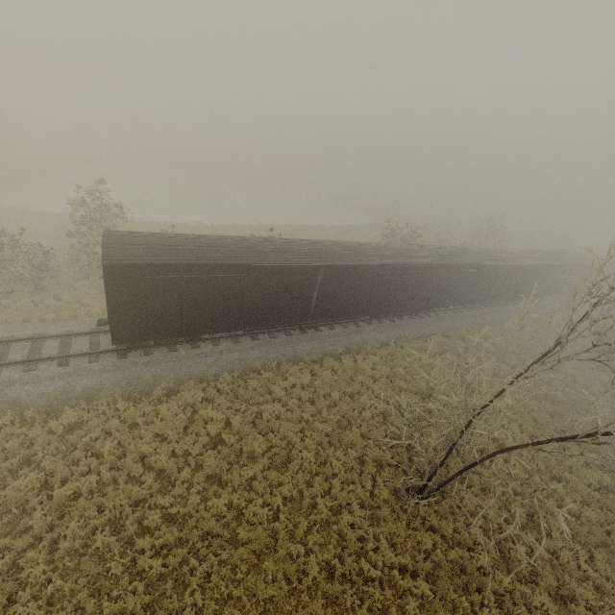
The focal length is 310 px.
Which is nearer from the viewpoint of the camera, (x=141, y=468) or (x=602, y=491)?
(x=141, y=468)

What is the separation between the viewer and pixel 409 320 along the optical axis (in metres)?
22.8

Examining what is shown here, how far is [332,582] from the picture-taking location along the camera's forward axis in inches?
347

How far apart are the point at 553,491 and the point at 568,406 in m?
7.85

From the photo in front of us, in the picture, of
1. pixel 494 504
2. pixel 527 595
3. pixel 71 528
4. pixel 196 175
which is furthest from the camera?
pixel 196 175

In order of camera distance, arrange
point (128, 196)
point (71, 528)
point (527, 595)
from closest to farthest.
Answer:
point (71, 528) < point (527, 595) < point (128, 196)

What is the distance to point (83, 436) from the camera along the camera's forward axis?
1097 cm

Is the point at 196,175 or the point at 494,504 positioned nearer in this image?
the point at 494,504

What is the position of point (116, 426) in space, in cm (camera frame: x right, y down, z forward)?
(-703, 437, 1134)

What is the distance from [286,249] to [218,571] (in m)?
12.5

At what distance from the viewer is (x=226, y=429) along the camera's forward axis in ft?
40.9

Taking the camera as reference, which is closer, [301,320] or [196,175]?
[301,320]

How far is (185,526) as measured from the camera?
9.30 meters

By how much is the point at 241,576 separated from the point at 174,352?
932 cm

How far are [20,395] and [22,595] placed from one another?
6.57m

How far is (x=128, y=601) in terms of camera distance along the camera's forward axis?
7273 millimetres

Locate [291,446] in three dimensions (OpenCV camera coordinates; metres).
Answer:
(-0.63, 5.55, 12.28)
